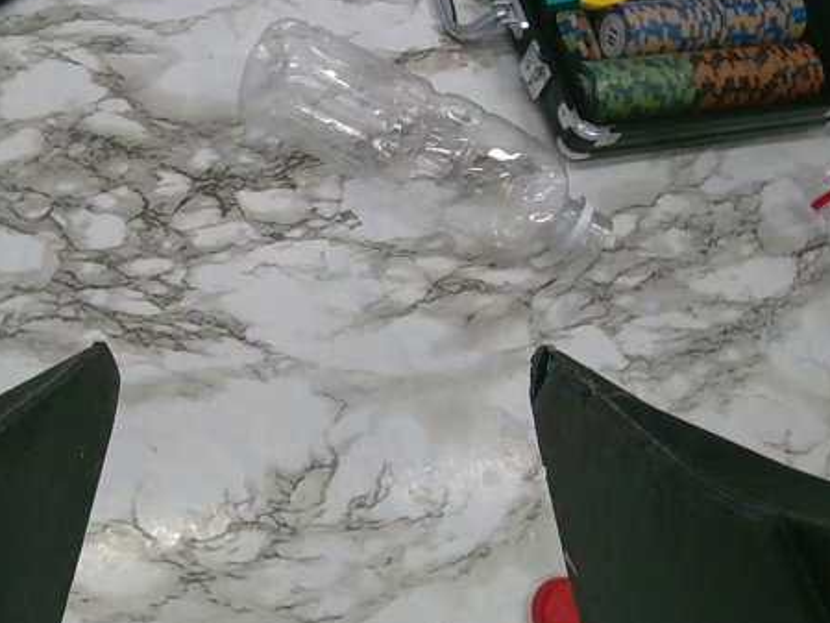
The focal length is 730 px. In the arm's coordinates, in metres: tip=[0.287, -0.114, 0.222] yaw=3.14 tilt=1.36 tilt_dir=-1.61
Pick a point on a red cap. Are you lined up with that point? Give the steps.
Red cap: at (557, 616)
Where the gripper would land if lowered straight down: (269, 524)
Gap right in the picture: about 0.129 m
Gap up in the picture: about -0.039 m
Picture right, in the arm's axes = (cos(yaw), sin(yaw)) = (cos(3.14), sin(3.14)) = (-1.000, 0.002)
Picture up, in the arm's axes = (-sin(yaw), cos(yaw)) = (-0.002, -1.000)
Move = gap right * picture right + gap up * picture up = 0.129 * (-1.000, 0.002) + (-0.039) * (-0.002, -1.000) = (-0.129, 0.039) m
Goal = tip + move = (0.287, -0.114) + (-0.129, 0.039) = (0.158, -0.075) m
Distance to move = sqrt((-0.129)^2 + 0.039^2) = 0.135 m
Lined up (within 0.02 m)? 0.135 >= 0.02, so no
